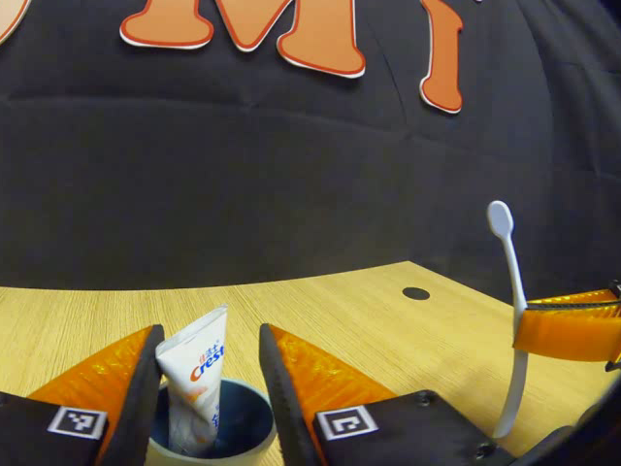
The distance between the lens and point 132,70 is 29.8 cm.
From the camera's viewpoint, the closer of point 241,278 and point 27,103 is point 27,103.
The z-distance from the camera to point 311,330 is 44.3 cm.
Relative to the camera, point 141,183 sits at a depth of 37.0 cm.
